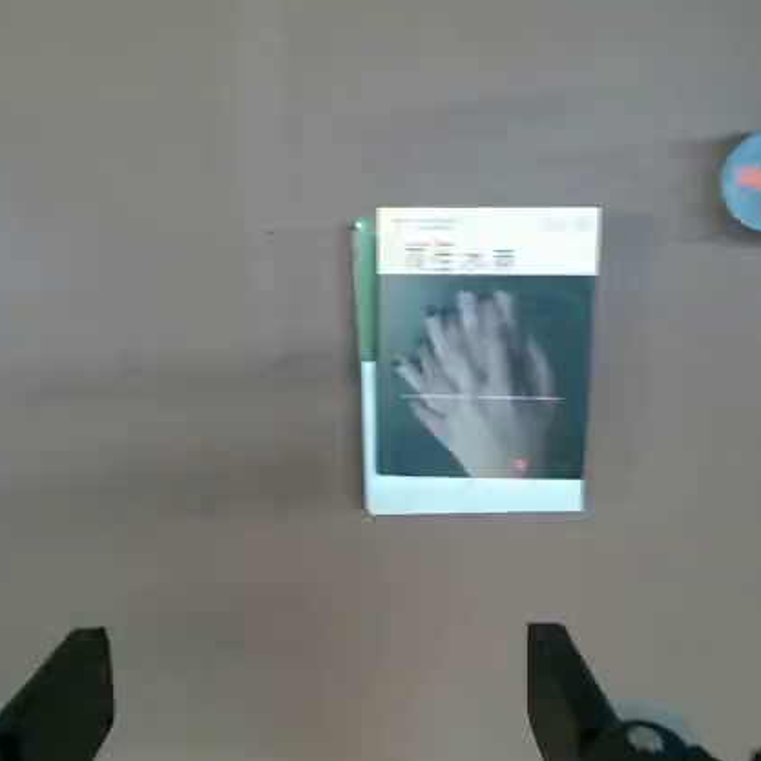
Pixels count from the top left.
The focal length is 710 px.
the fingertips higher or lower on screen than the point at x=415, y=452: lower
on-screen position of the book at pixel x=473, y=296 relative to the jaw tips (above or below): above
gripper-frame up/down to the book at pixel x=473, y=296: 2.9 inches up
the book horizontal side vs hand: right
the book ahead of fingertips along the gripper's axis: 15.7 inches
